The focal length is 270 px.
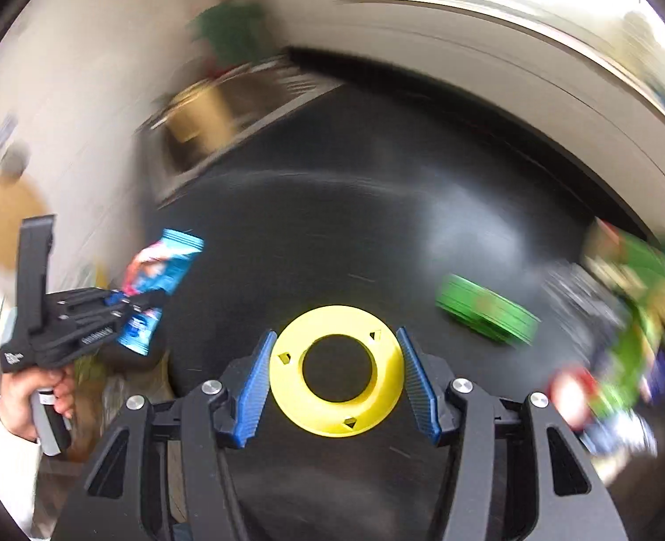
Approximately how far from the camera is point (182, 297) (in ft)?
1.04

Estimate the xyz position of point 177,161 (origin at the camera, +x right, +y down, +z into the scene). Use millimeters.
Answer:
(-343, -240, 497)

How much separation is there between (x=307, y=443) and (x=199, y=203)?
37.2 cm

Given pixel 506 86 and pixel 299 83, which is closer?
pixel 506 86

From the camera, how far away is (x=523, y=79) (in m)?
0.21

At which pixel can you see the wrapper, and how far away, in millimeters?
(159, 270), 206 millimeters

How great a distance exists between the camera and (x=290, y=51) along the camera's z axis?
579mm

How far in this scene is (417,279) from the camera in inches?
9.81

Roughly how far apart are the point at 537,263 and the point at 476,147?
0.18 m

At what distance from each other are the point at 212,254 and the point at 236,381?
11.22 inches

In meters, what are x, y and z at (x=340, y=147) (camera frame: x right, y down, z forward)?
(0.011, -0.173, 0.359)

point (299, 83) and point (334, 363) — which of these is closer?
point (334, 363)

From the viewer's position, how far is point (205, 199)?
392mm

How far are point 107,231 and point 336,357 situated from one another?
4.147 feet

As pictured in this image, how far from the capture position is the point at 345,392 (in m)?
0.22

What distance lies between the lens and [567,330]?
183 mm

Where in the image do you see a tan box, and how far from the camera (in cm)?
[199,111], 55.8 cm

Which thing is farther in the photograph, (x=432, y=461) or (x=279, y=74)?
(x=279, y=74)

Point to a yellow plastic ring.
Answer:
(336, 369)

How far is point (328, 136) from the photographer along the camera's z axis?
1.242 ft
